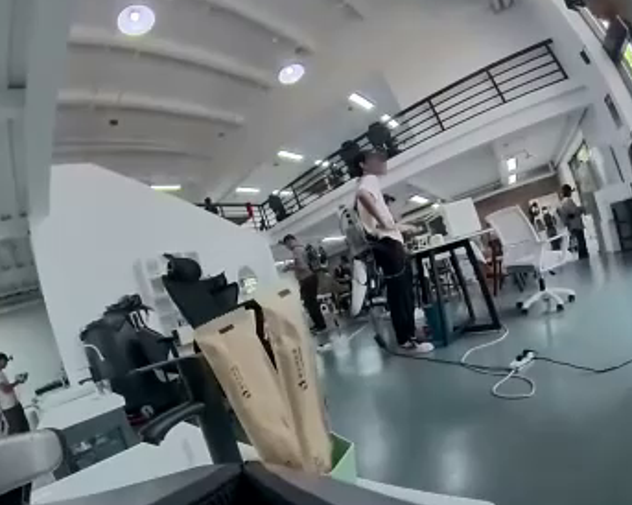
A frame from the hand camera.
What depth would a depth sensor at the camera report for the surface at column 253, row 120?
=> 7.37 metres.
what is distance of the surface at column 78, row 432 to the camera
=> 0.67 metres.
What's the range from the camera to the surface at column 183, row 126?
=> 6.27 metres.
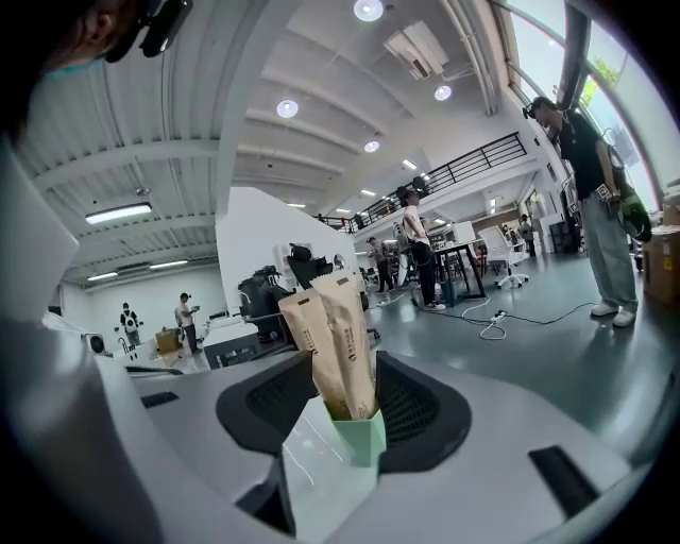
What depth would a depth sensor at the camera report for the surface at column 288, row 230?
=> 3.78 metres.
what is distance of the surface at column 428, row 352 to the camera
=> 1.06 metres.
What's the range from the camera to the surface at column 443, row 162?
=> 4.15 metres.
